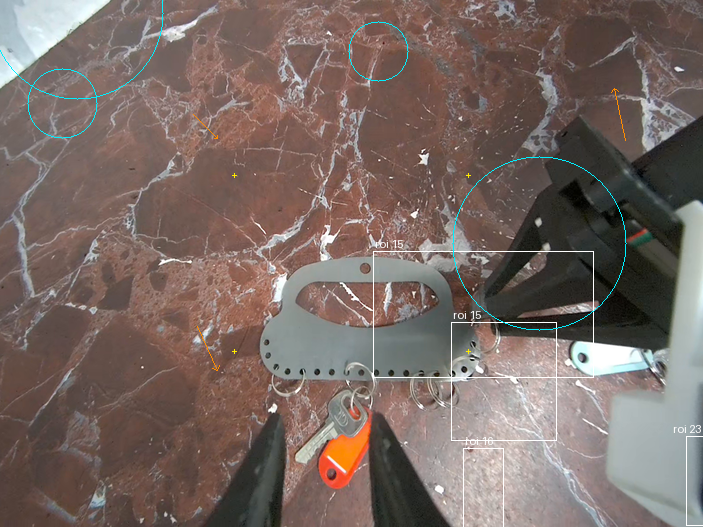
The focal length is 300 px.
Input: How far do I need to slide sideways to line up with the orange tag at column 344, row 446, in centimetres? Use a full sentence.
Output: The lateral offset of the orange tag at column 344, row 446 from the gripper fingertips is 1.4 cm right.
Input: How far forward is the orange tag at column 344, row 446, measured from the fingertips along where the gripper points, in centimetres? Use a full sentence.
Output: For the fingertips to be even with the orange tag at column 344, row 446, the arm must advance 5.9 cm.
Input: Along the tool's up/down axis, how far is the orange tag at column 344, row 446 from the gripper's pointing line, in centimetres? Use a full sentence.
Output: Viewed through the wrist-mounted camera, the orange tag at column 344, row 446 is displaced vertically from the gripper's boresight by 9.7 cm down.
